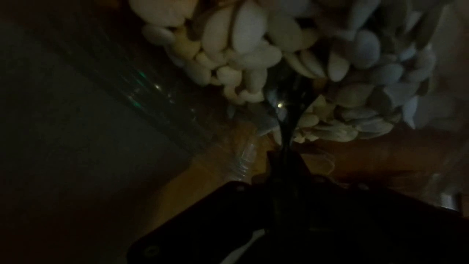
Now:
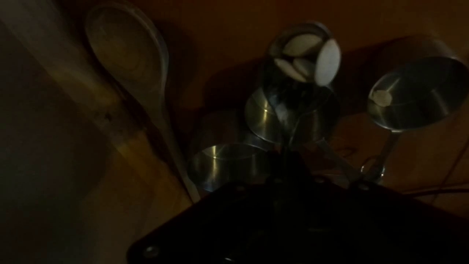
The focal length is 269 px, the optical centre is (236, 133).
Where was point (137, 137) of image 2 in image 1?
hidden
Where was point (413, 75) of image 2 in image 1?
out of view
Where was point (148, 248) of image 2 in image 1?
on the gripper
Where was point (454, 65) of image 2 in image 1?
out of view
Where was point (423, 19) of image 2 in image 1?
out of view
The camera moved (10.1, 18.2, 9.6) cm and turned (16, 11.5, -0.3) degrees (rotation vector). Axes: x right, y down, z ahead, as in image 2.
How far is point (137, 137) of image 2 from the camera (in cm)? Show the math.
Match in image 1: hidden, so can't triangulate
Depth ≈ 27.1 cm
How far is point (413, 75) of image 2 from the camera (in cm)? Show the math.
Match in image 1: out of view, so can't triangulate
Depth ≈ 18.8 cm
